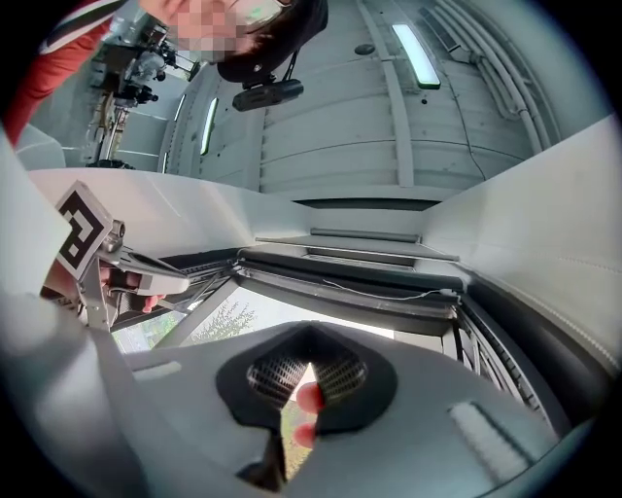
> Camera-wise, the insect screen at pixel x=349, y=285 or the spot at x=382, y=161, which is closer?
insect screen at pixel x=349, y=285
> Estimate how far from the lens the spot at x=431, y=307 is. Give it in mm.
253
> Which object, the spot at x=429, y=248 or the spot at x=293, y=247, has more distance to the camera?
spot at x=293, y=247
